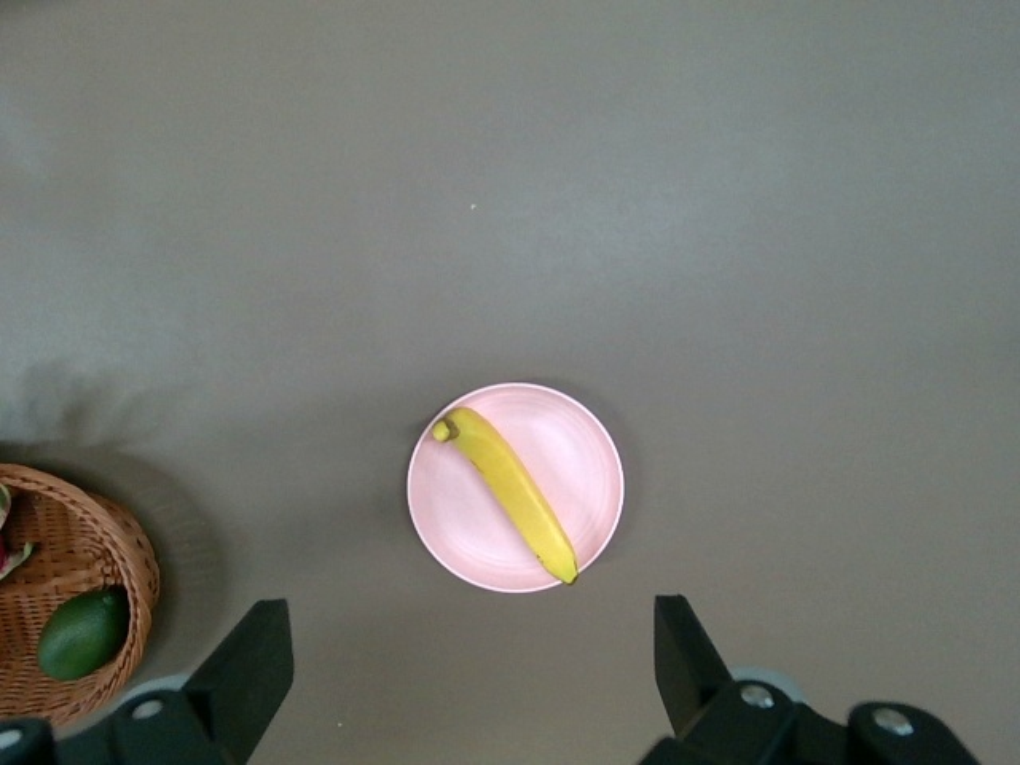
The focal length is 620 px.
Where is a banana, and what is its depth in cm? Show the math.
Position in the image: (462, 426)
Endpoints: (448, 413), (575, 564)
Span in pixels = √((575 - 448)² + (564 - 413)²) = 197 px
Physical span ≈ 17.6 cm
Depth = focal length · physical span / span in pixels = 620 · 17.6 / 197 = 55.4 cm
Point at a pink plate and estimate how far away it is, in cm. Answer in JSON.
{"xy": [564, 447], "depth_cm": 56.8}
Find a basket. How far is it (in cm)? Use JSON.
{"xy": [90, 549], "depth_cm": 57.3}
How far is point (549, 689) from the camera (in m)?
0.607
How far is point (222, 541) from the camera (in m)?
0.589
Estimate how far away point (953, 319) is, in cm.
55.4
